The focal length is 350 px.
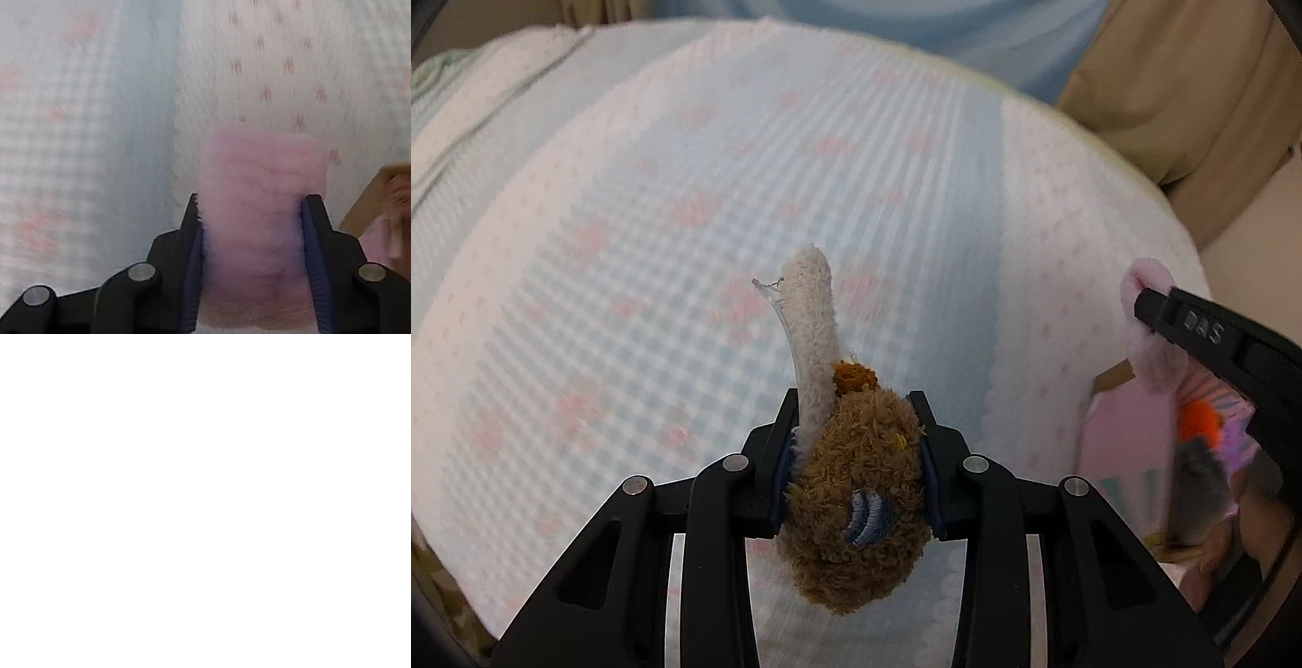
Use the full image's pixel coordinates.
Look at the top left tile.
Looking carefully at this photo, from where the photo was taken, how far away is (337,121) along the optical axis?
0.878 feet

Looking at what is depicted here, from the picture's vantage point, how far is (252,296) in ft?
0.35

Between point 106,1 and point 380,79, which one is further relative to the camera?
point 106,1

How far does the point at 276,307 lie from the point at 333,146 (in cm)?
17.8

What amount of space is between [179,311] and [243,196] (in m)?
0.05

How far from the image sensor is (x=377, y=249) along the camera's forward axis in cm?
14.4

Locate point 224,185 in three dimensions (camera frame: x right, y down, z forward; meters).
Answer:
(0.006, 0.006, 0.117)

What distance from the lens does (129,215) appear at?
0.25m

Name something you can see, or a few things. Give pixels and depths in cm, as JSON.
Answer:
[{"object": "open cardboard box", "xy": [373, 195], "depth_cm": 15.6}]

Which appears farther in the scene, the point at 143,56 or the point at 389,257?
the point at 143,56

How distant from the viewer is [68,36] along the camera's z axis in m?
0.33

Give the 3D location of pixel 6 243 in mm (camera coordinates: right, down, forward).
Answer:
(-161, 66, 249)

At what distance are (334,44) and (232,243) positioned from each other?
0.26m

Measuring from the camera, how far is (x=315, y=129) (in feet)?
0.87

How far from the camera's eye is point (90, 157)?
0.27 m

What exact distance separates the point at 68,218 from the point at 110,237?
0.125 feet

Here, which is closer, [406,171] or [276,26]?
[406,171]

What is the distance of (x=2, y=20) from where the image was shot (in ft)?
1.15
